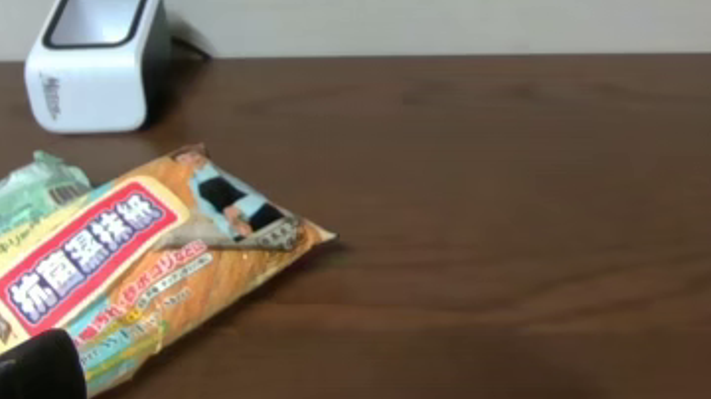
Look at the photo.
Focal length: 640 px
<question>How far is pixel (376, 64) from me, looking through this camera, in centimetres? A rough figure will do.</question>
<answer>I'd say 59 cm.</answer>
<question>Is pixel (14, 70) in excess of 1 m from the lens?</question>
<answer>No.</answer>
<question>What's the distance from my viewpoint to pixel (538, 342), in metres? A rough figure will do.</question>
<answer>Somewhere near 0.31 m.</answer>
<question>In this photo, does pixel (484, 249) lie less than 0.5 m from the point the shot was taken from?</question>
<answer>Yes.</answer>
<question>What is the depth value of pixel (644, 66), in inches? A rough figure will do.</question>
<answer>Approximately 22 in.</answer>
